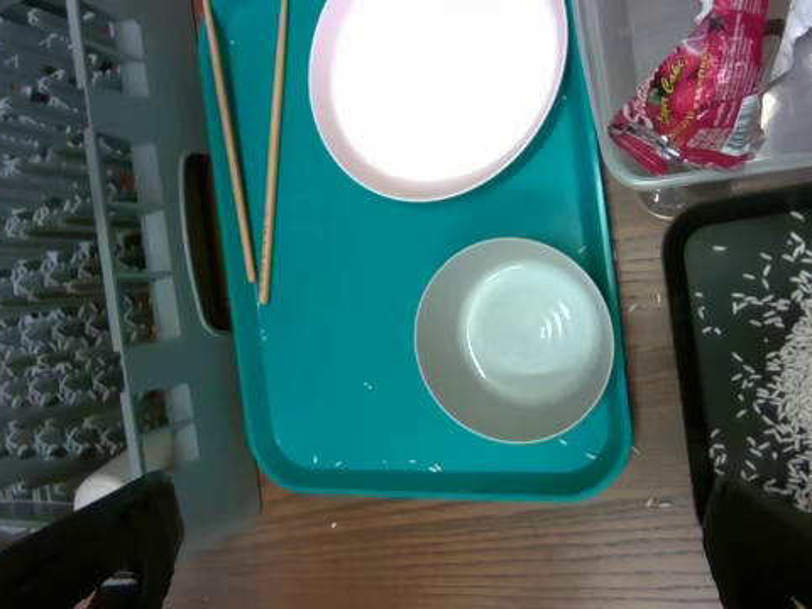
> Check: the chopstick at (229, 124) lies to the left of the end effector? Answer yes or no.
Yes.
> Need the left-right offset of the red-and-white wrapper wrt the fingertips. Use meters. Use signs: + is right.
+0.105
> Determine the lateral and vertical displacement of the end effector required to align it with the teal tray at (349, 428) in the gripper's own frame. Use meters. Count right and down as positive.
-0.072, +0.193
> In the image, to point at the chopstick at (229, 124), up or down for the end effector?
up
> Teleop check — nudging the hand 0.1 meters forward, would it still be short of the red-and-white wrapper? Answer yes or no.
Yes.
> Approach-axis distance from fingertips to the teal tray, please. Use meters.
0.272
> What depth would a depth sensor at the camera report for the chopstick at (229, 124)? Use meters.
0.441
